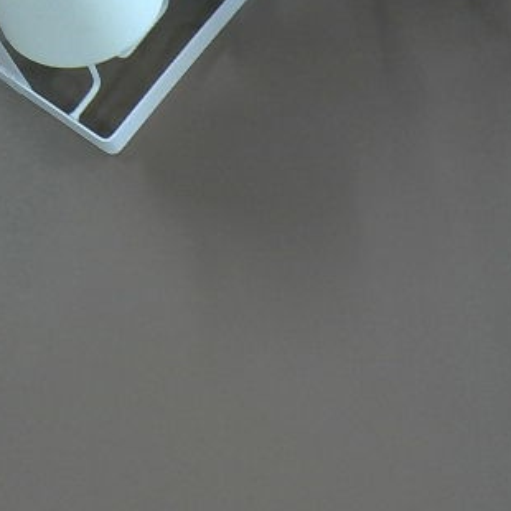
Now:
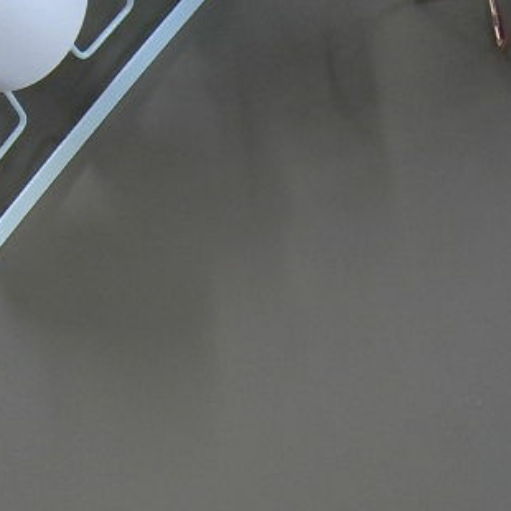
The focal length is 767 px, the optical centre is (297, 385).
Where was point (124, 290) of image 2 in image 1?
[267, 168]
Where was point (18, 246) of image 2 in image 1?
[159, 127]
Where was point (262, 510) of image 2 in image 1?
[413, 371]
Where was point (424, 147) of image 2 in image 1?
out of view
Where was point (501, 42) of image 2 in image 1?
out of view
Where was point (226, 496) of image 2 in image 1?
[377, 359]
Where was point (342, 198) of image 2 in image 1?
[475, 83]
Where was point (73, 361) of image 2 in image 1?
[219, 235]
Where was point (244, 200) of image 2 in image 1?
[381, 84]
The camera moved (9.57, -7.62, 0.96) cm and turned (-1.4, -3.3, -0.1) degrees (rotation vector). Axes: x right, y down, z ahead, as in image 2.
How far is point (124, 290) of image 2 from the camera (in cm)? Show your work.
Same point in image 1: (267, 168)
Lens distortion: small
With the camera's turn undone = (267, 168) rotated by (1.4, 3.3, 0.1) degrees = (312, 148)
Disparity in x = 312 - 124 = 188 px
Pixels from centre = 312 - 297 = 15 px
Depth = (focal length * move right - pixels from centre * move ahead) / disparity = (767 * 9.57 - 15 * 0.96) / 188 = (7340.19 - 14.4) / 188 = 7325.79 / 188 = 39.0 cm
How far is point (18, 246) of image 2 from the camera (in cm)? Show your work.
Same point in image 1: (159, 127)
Lens distortion: small
With the camera's turn undone = (159, 127) rotated by (1.4, 3.3, 0.1) degrees = (204, 108)
Disparity in x = 204 - 18 = 186 px
Pixels from centre = 204 - 297 = -93 px
Depth = (focal length * move right - pixels from centre * move ahead) / disparity = (767 * 9.57 - (-93) * 0.96) / 186 = (7340.19 - (-89.28)) / 186 = 7429.47 / 186 = 39.9 cm
